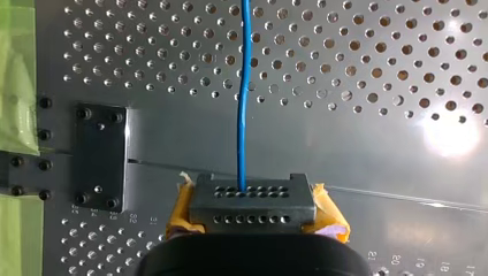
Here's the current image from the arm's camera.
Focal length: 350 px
Q1. From the image, estimate how long the bolted dark plate at pixel (x=99, y=155) really is. (Unit: cm)
A1. 9.8 cm

Q2. What's the distance from my viewpoint to the bolted dark plate at pixel (x=99, y=155)? (Unit: cm)
A2. 32.3 cm

